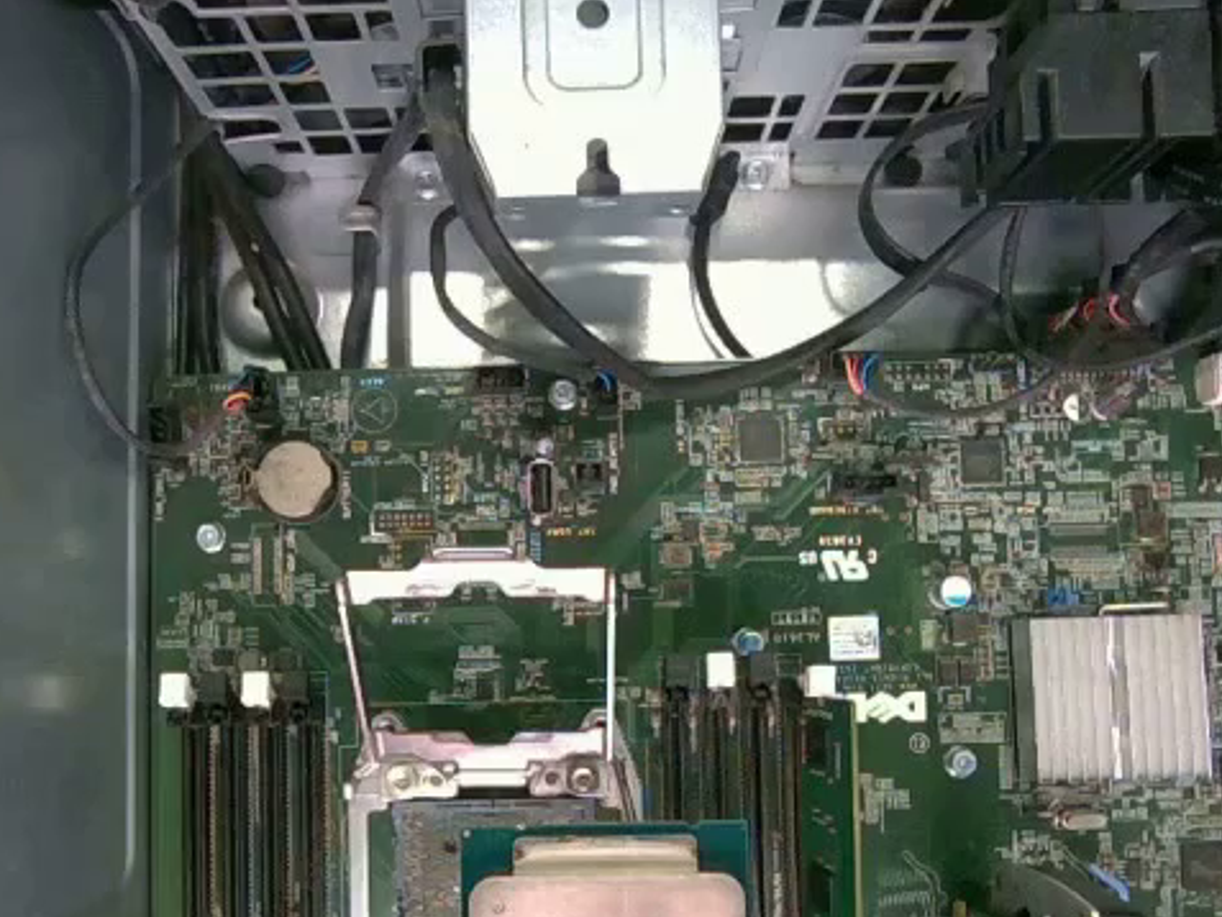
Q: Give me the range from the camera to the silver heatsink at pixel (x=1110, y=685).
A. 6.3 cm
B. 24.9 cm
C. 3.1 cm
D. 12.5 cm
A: B
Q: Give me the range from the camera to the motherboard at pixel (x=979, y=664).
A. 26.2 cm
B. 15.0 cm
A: A
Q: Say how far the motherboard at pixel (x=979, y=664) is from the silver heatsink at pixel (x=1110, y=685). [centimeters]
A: 3.0 cm
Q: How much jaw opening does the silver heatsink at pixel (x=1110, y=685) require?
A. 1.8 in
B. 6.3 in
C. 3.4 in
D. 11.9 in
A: A
